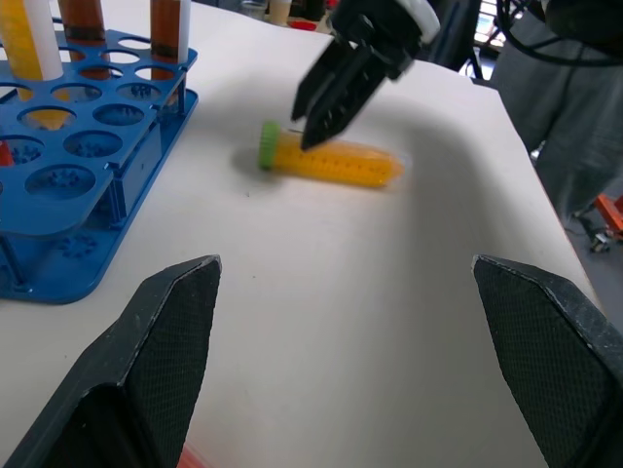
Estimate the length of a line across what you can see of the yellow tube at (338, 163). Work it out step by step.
Actual span ≈ 10.5 cm
Opposite edges: (259, 143), (396, 178)
Span in pixels = √((396 − 259)² + (178 − 143)²) = 141 px
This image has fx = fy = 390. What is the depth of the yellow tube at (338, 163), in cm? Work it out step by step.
Distance = focal length × actual span / span in pixels = 390 × 10.5 / 141 = 29.0 cm
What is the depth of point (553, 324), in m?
0.068
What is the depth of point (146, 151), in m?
0.234
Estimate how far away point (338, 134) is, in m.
0.261
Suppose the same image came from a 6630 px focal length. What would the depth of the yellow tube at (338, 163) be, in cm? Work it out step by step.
Distance = focal length × actual span / span in pixels = 6630 × 10.5 / 141 = 493.7 cm
